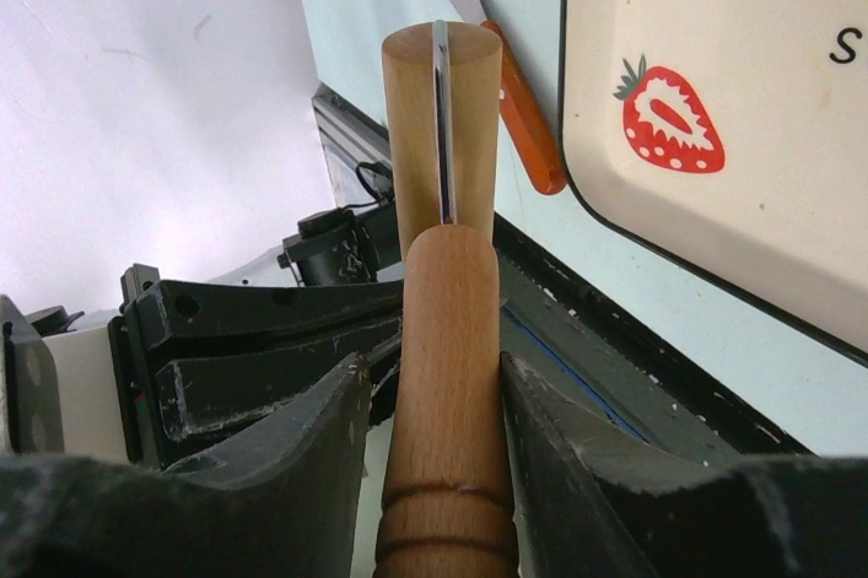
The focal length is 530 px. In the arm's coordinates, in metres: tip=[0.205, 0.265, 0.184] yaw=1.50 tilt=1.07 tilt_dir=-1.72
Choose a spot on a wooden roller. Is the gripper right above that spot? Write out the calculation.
Wooden roller: pixel (447, 539)
Spot straight below the gripper: (814, 188)
Offset right in the image ≈ 0.050 m, ignoring height (the point only appears left of the landing spot because of the viewpoint)
Offset up in the image ≈ 0.017 m, ignoring height (the point only appears below the landing spot because of the viewpoint)
Image right, in the arm's axes = (cos(yaw), sin(yaw)) = (cos(1.50), sin(1.50)) = (0.071, 0.997)
Image up, in the arm's axes = (-sin(yaw), cos(yaw)) = (-0.997, 0.071)
Move = offset right × image right + offset up × image up = 0.050 × (0.071, 0.997) + 0.017 × (-0.997, 0.071) = (-0.013, 0.051) m
Goal = tip + move = (0.205, 0.265) + (-0.013, 0.051) = (0.192, 0.316) m
Distance to move = √((-0.013)² + 0.051²) = 0.053 m
Lined up (within 0.02 m)? 0.053 ≥ 0.02, so no
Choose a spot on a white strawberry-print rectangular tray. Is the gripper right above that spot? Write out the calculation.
White strawberry-print rectangular tray: pixel (758, 117)
Spot straight below the gripper: (814, 188)
Offset right in the image ≈ -0.032 m
Offset up in the image ≈ 0.015 m
Image right, in the arm's axes = (cos(yaw), sin(yaw)) = (cos(1.50), sin(1.50)) = (0.071, 0.997)
Image up, in the arm's axes = (-sin(yaw), cos(yaw)) = (-0.997, 0.071)
Move = offset right × image right + offset up × image up = -0.032 × (0.071, 0.997) + 0.015 × (-0.997, 0.071) = (-0.017, -0.031) m
Goal = tip + move = (0.205, 0.265) + (-0.017, -0.031) = (0.188, 0.234) m
Distance to move = √((-0.017)² + (-0.031)²) = 0.035 m
Lined up (within 0.02 m)? 0.035 ≥ 0.02, so no
